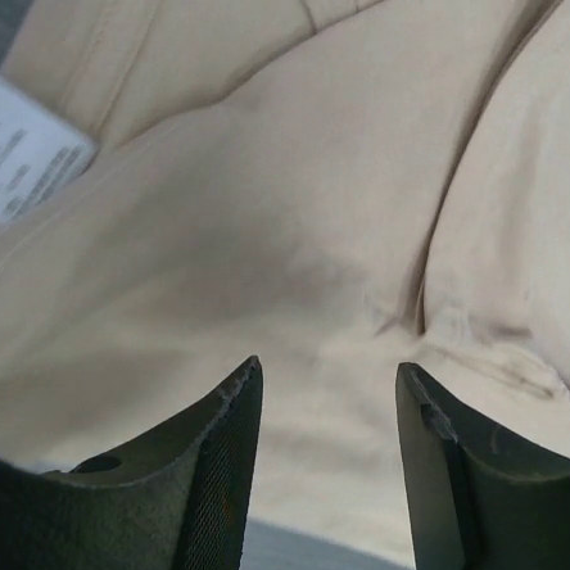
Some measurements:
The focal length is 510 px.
measured fingertip distance to the white label at 4,153 (cm) ... 10
distance from fingertips to the tan cloth at 321,215 (cm) ... 6
